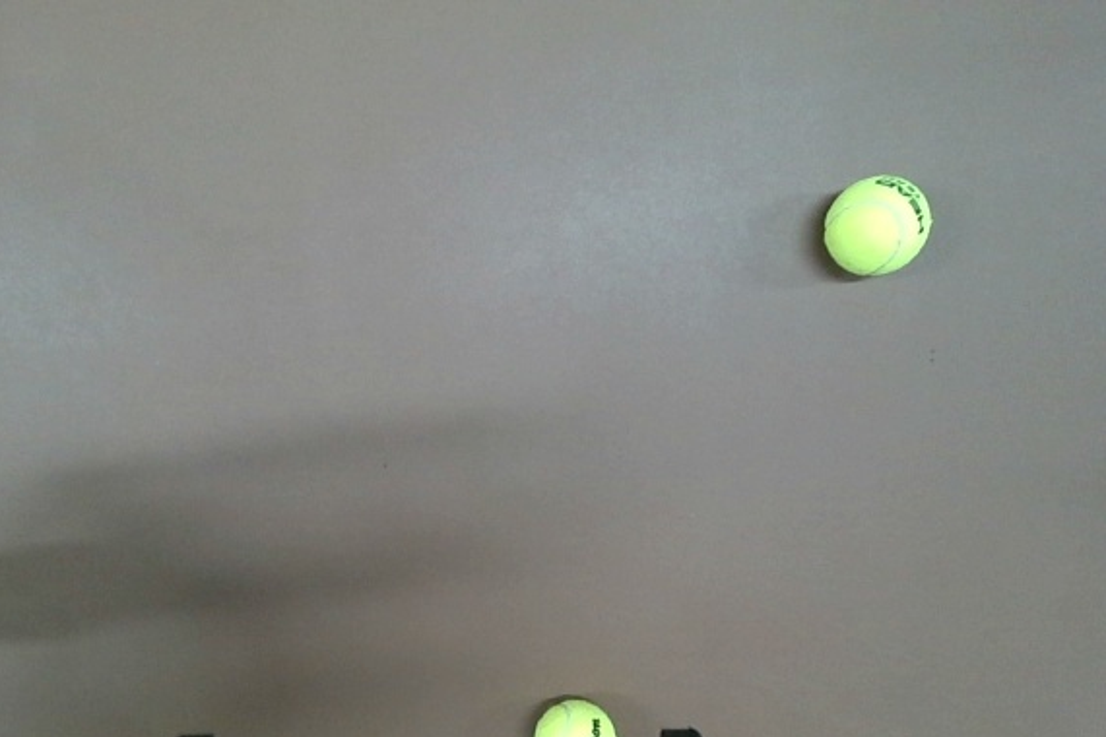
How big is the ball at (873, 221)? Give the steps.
Real span ≈ 6.6 cm
Opposite edges: (843, 191), (911, 259)
Apparent span = √((911 - 843)² + (259 - 191)²) = 96 px
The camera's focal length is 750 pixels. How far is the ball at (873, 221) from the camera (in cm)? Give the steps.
Distance = focal length · real span / apparent span = 750 · 6.6 / 96 = 51.6 cm
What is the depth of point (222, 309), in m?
0.58
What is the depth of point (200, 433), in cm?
60.7
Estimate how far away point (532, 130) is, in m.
0.55
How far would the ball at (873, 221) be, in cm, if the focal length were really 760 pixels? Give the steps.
Distance = focal length · real span / apparent span = 760 · 6.6 / 96 = 52.2 cm
